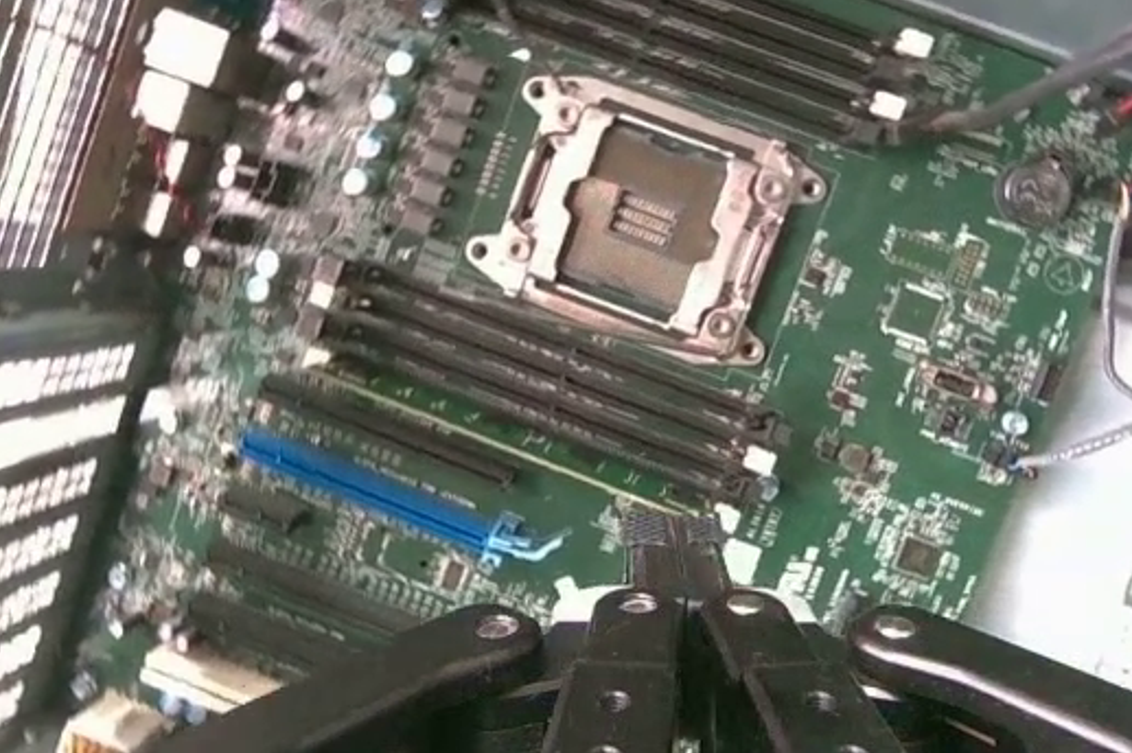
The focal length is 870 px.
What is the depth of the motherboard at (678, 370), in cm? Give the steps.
True span ≈ 28.2 cm
Edges: (182, 254), (1020, 451)
Span in pixels = sqrt((1020 - 182)^2 + (451 - 254)^2) = 861 px
Distance = focal length * true span / span in pixels = 870 * 28.2 / 861 = 28.5 cm
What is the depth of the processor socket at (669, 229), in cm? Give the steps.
True span ≈ 8.5 cm
Edges: (519, 176), (767, 264)
Span in pixels = sqrt((767 - 519)^2 + (264 - 176)^2) = 263 px
Distance = focal length * true span / span in pixels = 870 * 8.5 / 263 = 28.1 cm
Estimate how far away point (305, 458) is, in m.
0.29
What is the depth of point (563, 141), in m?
0.28
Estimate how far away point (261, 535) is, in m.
0.30
